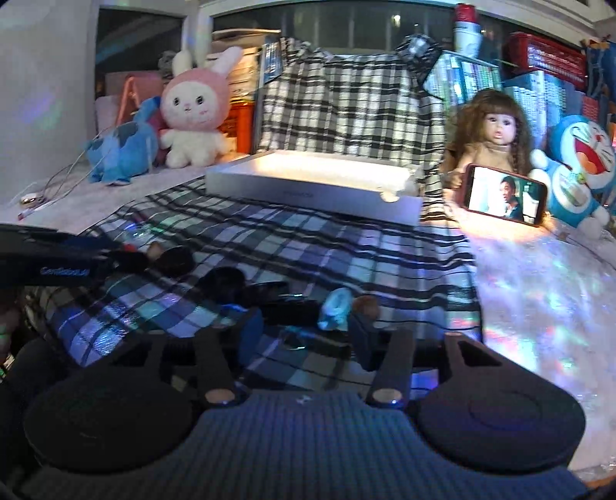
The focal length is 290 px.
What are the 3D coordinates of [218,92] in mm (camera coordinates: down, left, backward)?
(-333, 188, -541)

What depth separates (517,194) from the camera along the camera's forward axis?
1.254 ft

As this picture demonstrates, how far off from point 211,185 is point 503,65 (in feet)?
2.46

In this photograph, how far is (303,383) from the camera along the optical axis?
14.4 centimetres

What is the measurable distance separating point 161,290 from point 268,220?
15.3 centimetres

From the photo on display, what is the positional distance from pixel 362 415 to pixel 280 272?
0.19 m

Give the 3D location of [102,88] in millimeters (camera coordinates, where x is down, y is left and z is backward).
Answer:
(-453, 582, -583)

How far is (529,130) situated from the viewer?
15.21 inches

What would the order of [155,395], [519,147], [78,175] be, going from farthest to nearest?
[78,175] > [519,147] > [155,395]

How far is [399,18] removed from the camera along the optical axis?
2.167 feet

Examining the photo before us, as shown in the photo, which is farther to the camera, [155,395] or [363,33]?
[363,33]

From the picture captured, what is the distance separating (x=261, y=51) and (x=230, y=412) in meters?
0.77

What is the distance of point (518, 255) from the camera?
0.930 ft

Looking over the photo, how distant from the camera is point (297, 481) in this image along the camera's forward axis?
0.111 feet

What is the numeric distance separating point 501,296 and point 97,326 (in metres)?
0.33

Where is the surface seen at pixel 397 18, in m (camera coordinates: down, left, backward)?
(-0.719, -0.293, -0.664)

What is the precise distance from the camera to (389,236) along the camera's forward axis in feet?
1.02

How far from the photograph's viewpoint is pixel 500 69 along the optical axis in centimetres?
51.8

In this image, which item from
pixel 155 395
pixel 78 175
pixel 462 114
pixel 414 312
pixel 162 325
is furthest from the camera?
pixel 78 175

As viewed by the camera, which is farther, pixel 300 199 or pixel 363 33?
pixel 363 33

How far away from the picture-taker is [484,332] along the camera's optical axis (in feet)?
0.55

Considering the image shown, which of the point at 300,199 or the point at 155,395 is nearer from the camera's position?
the point at 155,395

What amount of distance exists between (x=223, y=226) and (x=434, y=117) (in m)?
0.44
